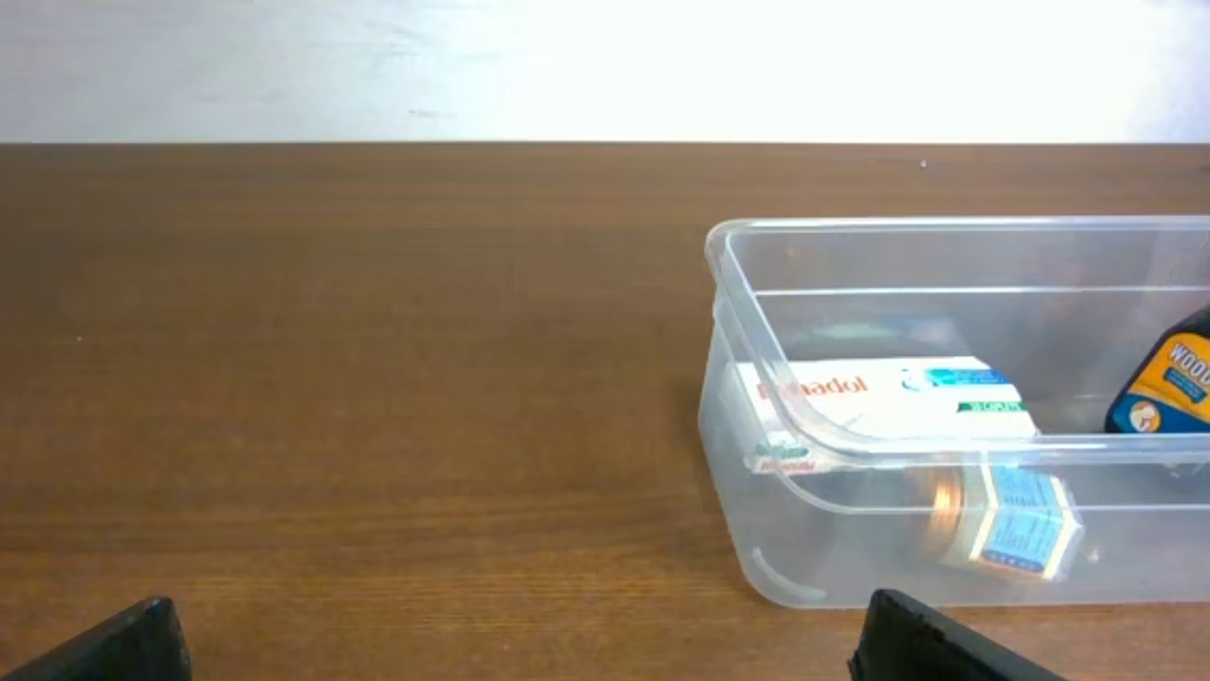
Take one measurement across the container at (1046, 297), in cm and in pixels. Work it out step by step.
Actual span ≈ 15.7 cm
Opposite edges: (954, 218), (954, 603)
Span in the image = 603 − 218 = 385 px
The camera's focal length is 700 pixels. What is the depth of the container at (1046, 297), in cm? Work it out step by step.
Depth = focal length × actual span ÷ span in the image = 700 × 15.7 ÷ 385 = 28.5 cm
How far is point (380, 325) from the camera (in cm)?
39.1
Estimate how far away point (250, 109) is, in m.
0.576
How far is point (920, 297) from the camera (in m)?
0.308
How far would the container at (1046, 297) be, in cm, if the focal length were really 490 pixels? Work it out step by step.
Depth = focal length × actual span ÷ span in the image = 490 × 15.7 ÷ 385 = 20.0 cm
